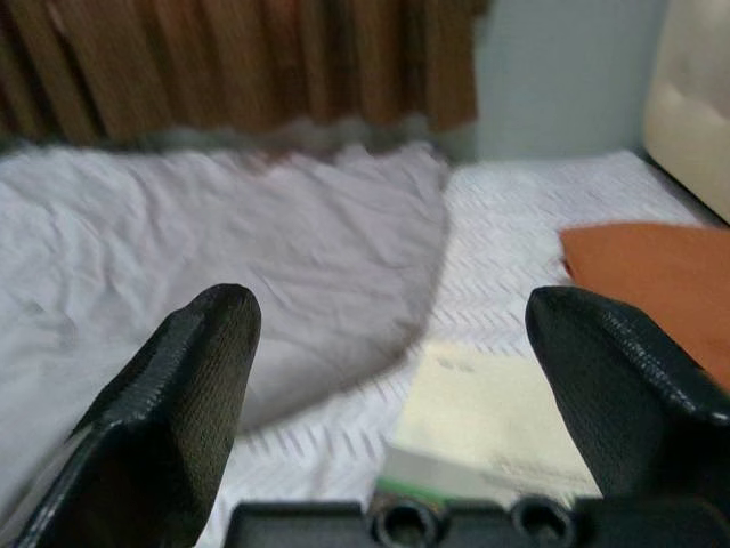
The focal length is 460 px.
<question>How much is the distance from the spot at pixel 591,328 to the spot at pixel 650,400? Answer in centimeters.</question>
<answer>approx. 1.6 cm</answer>
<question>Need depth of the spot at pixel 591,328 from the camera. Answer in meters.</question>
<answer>approx. 0.078 m</answer>
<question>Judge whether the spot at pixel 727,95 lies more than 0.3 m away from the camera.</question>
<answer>yes</answer>
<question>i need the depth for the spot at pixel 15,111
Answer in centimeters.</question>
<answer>approx. 116.6 cm</answer>
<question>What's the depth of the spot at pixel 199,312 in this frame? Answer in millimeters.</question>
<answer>approx. 81 mm</answer>
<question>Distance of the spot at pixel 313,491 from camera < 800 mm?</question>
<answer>yes</answer>
